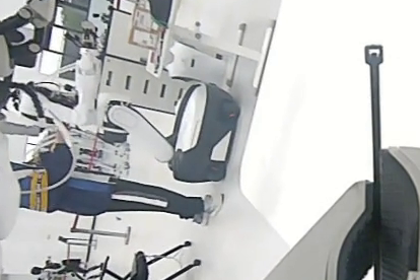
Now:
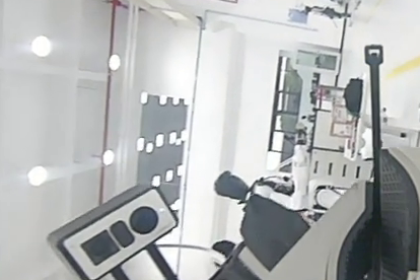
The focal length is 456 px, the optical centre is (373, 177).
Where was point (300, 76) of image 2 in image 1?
out of view
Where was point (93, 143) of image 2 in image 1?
out of view
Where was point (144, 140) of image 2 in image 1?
out of view
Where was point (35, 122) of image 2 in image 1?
out of view
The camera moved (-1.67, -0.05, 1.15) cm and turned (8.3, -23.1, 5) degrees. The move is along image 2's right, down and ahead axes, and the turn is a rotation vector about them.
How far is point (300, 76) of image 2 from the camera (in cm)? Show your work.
Same point in image 1: out of view, so can't triangulate
Depth ≈ 676.8 cm
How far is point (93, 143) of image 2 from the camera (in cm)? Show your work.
Same point in image 1: out of view, so can't triangulate
Depth ≈ 619.0 cm
